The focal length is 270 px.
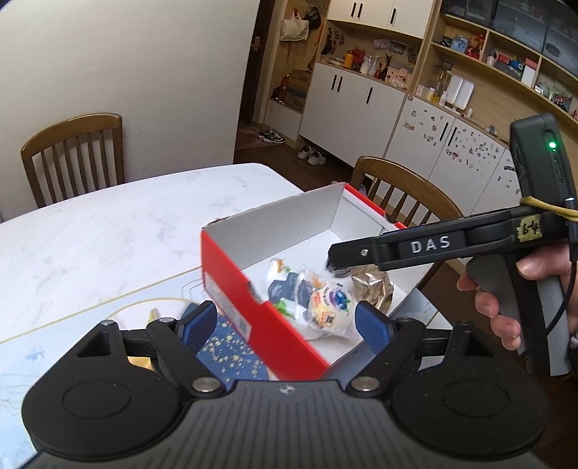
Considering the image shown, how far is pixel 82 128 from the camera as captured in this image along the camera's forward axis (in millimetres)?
750

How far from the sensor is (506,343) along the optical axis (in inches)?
5.63

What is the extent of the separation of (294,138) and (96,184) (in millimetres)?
2154

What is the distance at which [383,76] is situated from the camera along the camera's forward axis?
1928 mm

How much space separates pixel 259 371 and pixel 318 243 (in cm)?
26.3

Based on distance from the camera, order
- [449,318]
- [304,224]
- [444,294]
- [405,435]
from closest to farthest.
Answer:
[405,435]
[304,224]
[449,318]
[444,294]

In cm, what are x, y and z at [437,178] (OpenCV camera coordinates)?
(107.1, -43.6, 166.5)

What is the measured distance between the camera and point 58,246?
1.136ft

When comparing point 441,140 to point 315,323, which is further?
point 441,140

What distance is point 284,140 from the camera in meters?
2.813

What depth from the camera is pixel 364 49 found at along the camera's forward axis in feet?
6.604

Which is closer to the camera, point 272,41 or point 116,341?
point 116,341

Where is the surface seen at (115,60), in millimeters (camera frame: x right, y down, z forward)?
(-656, -689, 705)

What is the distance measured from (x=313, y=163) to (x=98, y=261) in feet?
7.749

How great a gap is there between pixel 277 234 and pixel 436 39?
6.716 ft

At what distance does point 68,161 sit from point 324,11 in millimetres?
2840

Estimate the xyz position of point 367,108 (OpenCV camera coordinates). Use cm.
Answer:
(65.1, -106.4, 192.1)

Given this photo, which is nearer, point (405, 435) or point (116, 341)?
point (405, 435)

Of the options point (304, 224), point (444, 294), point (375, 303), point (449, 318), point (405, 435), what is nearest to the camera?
point (405, 435)

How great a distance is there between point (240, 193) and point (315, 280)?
28.6 cm

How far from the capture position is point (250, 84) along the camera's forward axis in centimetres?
271.0

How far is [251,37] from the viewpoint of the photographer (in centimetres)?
98.7

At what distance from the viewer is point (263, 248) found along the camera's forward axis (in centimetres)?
40.9
